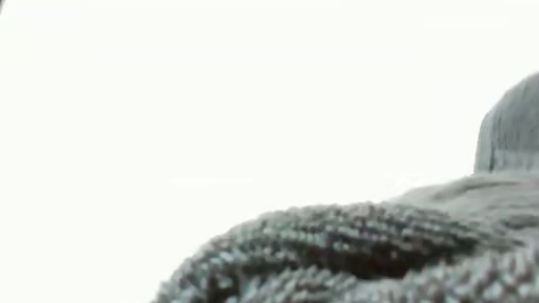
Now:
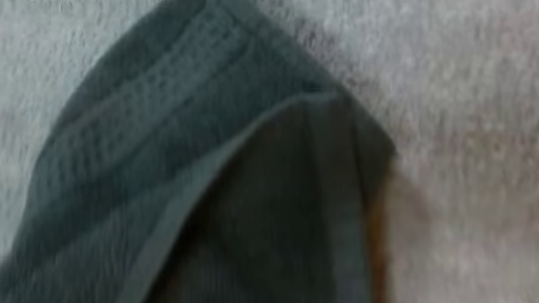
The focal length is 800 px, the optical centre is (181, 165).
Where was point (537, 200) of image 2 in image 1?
out of view
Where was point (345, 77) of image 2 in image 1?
out of view
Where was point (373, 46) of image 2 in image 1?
out of view
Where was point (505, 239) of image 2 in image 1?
out of view
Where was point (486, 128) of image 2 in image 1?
out of view
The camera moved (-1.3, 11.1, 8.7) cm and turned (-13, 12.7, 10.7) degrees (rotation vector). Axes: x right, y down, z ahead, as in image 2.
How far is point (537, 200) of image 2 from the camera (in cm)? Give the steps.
In image 1: out of view, so can't triangulate
Estimated depth ≈ 28.8 cm
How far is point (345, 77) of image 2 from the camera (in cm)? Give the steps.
In image 1: out of view, so can't triangulate
Estimated depth ≈ 32.3 cm
